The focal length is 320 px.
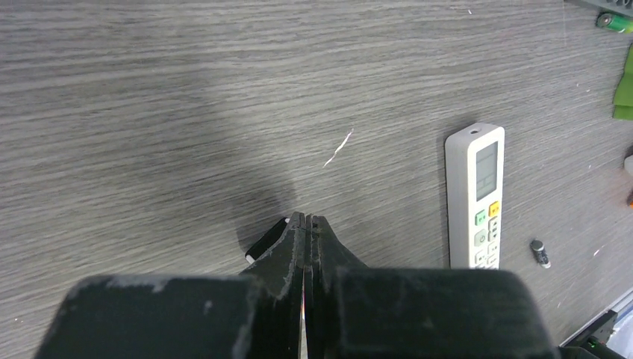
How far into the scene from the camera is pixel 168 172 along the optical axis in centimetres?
13.5

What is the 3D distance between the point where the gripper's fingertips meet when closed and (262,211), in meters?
0.028

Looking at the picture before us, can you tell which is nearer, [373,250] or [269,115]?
[269,115]

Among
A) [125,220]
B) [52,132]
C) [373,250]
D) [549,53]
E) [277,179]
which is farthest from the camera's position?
[549,53]

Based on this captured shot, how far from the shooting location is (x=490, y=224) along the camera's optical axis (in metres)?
0.231

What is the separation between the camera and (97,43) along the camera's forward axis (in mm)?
111

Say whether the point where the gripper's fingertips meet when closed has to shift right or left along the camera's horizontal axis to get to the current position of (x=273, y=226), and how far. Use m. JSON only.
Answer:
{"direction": "left", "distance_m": 0.019}

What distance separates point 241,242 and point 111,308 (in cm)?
13.3

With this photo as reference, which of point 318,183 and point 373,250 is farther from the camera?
point 373,250

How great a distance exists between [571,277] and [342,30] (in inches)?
17.34

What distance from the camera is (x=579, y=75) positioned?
0.872 ft

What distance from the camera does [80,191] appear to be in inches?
4.81

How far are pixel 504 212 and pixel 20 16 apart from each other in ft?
1.044

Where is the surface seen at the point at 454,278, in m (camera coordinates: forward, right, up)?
(0.035, 0.015, -0.011)

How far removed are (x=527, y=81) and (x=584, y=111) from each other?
0.337 ft

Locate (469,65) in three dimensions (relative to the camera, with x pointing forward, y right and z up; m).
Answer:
(0.200, 0.095, 0.072)

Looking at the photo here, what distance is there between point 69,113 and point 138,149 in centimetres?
2.5

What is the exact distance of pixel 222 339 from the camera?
3.0 cm

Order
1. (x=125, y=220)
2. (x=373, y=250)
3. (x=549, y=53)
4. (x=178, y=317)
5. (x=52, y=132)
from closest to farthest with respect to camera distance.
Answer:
(x=178, y=317)
(x=52, y=132)
(x=125, y=220)
(x=373, y=250)
(x=549, y=53)

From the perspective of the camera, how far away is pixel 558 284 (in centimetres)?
39.0

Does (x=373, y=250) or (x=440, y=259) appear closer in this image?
(x=373, y=250)

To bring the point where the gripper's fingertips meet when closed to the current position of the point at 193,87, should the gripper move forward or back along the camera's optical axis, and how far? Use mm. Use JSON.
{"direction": "back", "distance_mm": 20}

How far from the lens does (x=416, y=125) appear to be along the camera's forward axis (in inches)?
7.66

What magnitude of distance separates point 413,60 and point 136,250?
0.168 m

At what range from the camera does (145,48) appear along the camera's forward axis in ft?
0.387

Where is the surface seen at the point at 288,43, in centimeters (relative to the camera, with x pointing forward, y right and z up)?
(14.3, -1.2, 6.1)

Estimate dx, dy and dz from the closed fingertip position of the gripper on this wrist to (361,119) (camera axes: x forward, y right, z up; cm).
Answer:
(2.5, 2.8, 5.1)
